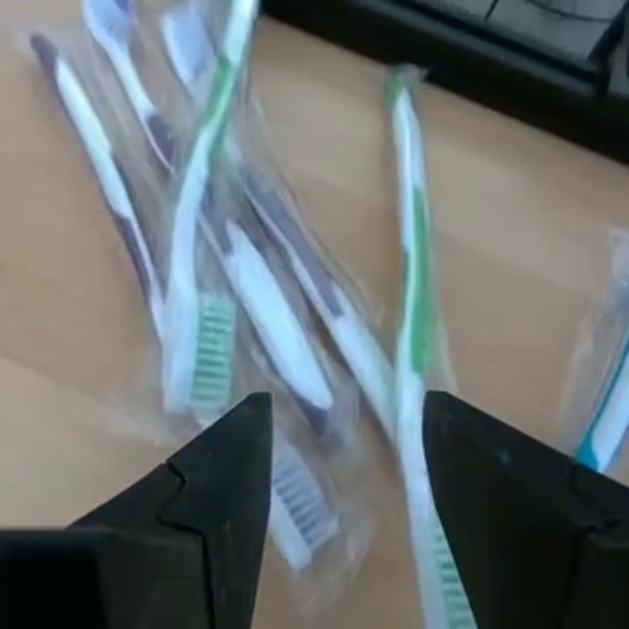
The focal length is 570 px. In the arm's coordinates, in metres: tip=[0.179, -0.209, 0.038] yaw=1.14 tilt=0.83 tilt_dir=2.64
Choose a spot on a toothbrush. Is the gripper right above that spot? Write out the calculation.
Toothbrush: pixel (628, 385)
Going straight down, the gripper lands at: (318, 461)
Offset right in the image ≈ 0.087 m
Offset up in the image ≈ 0.021 m
Image right, in the arm's axes = (cos(yaw), sin(yaw)) = (cos(1.14), sin(1.14)) = (0.418, 0.909)
Image up, in the arm's axes = (-sin(yaw), cos(yaw)) = (-0.909, 0.418)
Move = offset right * image right + offset up * image up = 0.087 * (0.418, 0.909) + 0.021 * (-0.909, 0.418) = (0.017, 0.088) m
Target = tip + move = (0.179, -0.209) + (0.017, 0.088) = (0.196, -0.121) m
Distance to move = sqrt(0.017^2 + 0.088^2) = 0.090 m
Lined up (within 0.02 m)? 0.090 >= 0.02, so no
